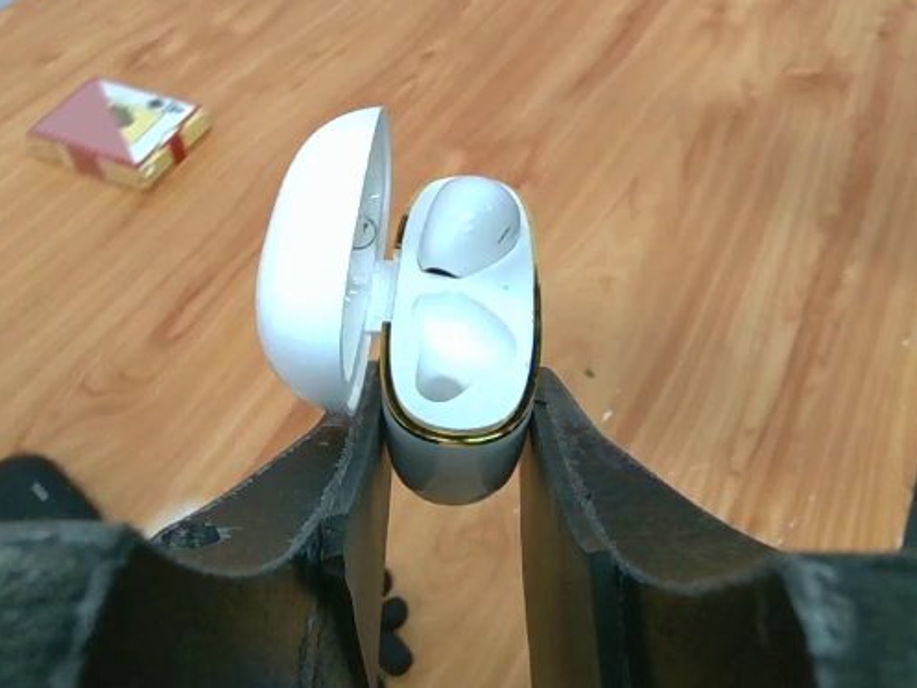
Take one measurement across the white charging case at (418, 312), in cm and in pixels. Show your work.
Actual span ≈ 4.2 cm
Opposite edges: (272, 221), (535, 385)
Span in the image = √((535 - 272)² + (385 - 221)²) = 310 px
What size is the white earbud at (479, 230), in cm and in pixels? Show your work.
Actual span ≈ 1.4 cm
Opposite edges: (427, 217), (516, 240)
Span in the image = √((516 - 427)² + (240 - 217)²) = 92 px
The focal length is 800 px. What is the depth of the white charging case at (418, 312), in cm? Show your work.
Distance from the camera = focal length · actual span / span in the image = 800 · 4.2 / 310 = 10.8 cm
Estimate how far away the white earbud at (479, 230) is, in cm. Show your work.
Distance from the camera = focal length · actual span / span in the image = 800 · 1.4 / 92 = 12.2 cm
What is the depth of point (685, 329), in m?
0.418
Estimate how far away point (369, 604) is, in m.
0.094
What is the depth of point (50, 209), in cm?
48.1
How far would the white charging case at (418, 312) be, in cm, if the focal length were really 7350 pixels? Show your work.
Distance from the camera = focal length · actual span / span in the image = 7350 · 4.2 / 310 = 99.6 cm
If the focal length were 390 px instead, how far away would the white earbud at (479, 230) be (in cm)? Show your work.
Distance from the camera = focal length · actual span / span in the image = 390 · 1.4 / 92 = 5.9 cm
